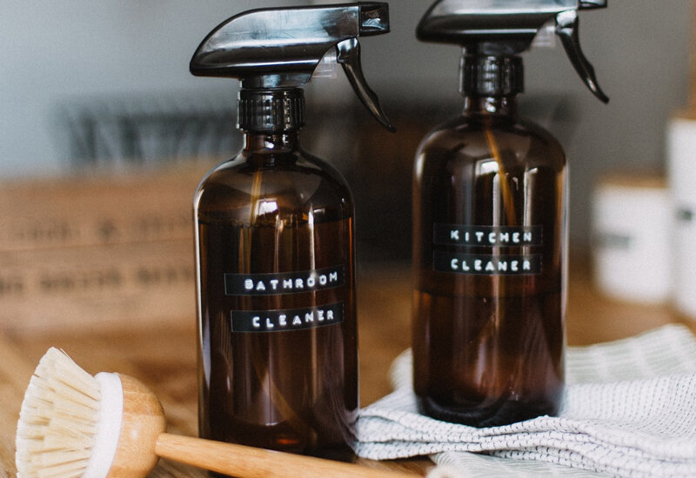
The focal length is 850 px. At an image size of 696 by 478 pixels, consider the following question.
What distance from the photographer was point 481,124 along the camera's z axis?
17.5 inches

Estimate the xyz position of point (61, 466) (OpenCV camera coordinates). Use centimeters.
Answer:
(-12, 10, 36)

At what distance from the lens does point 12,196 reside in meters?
0.71

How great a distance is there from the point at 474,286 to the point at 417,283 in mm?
41

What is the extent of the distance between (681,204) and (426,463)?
372 mm

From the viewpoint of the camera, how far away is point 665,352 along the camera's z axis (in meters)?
0.57

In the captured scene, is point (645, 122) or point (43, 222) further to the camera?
point (645, 122)

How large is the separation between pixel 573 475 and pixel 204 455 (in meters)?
0.17

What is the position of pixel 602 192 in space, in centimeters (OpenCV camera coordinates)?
(23, -4, 78)

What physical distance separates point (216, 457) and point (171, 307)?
39 cm

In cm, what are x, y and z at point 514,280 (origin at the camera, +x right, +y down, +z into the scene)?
(9, 2, 44)

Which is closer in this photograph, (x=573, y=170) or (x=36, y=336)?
(x=36, y=336)

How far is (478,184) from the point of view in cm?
43

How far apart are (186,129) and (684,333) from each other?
57cm

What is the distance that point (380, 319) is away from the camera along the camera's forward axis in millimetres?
749

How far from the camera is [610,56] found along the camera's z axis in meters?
0.92

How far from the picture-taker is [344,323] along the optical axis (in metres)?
0.42

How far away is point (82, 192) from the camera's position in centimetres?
73

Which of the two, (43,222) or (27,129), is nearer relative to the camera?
(43,222)

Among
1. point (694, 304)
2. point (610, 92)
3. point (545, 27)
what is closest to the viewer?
point (545, 27)

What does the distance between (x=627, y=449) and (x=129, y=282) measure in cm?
48

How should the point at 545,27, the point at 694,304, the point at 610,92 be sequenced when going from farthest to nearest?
the point at 610,92, the point at 694,304, the point at 545,27

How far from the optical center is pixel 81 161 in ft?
2.97
